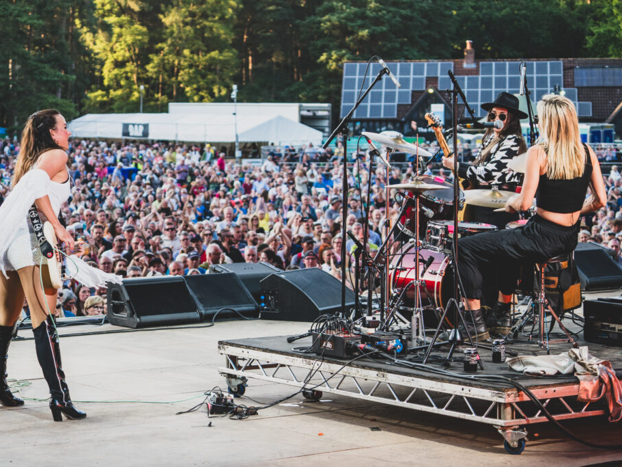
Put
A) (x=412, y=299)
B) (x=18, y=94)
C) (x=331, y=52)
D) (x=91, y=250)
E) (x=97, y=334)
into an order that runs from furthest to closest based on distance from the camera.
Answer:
(x=331, y=52) > (x=18, y=94) > (x=91, y=250) > (x=97, y=334) > (x=412, y=299)

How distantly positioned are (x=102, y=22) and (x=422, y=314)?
215ft

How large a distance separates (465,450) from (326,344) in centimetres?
109

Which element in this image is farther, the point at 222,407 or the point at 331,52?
the point at 331,52

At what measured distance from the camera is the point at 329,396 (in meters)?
6.06

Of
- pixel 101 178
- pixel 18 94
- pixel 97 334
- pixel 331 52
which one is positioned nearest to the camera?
pixel 97 334

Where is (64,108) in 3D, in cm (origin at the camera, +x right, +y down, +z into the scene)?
(-1352, -685, 5051)

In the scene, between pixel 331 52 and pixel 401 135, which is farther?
pixel 331 52

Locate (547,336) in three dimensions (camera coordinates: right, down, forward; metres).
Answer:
(1.46, 0.64, 5.70)

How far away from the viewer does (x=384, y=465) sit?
4251mm

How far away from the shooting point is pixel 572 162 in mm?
5229

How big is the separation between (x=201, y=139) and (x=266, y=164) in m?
12.4

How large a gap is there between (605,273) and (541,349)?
532 cm

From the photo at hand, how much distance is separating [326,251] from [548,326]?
4220 mm

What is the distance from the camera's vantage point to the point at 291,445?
462 cm

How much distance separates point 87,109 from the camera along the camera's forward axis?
2559 inches

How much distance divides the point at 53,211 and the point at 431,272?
2.32 meters

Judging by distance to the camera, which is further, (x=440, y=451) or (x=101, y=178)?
(x=101, y=178)

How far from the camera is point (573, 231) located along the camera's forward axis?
5.34 m

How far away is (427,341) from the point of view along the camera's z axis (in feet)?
18.6

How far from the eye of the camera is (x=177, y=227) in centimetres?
1416

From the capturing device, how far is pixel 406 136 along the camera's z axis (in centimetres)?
4574

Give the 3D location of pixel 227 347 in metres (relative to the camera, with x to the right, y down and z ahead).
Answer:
(-0.53, 0.72, 5.83)
